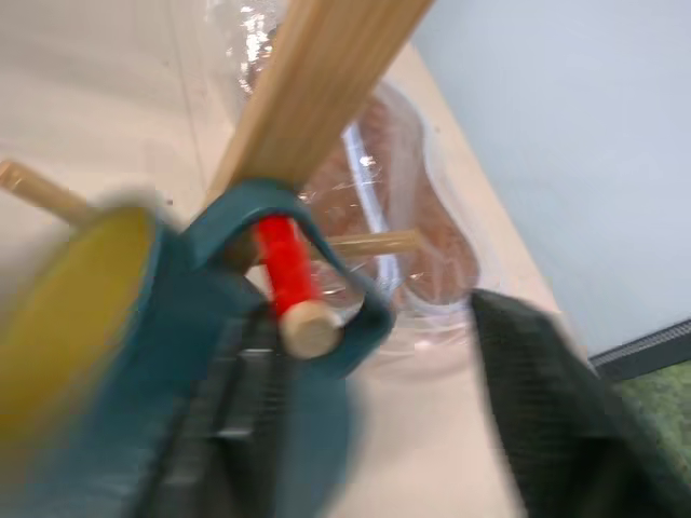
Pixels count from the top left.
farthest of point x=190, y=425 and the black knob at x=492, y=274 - not in the image
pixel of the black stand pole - no black stand pole in this image
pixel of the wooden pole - x=312, y=85
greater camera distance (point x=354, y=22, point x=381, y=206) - point x=381, y=206
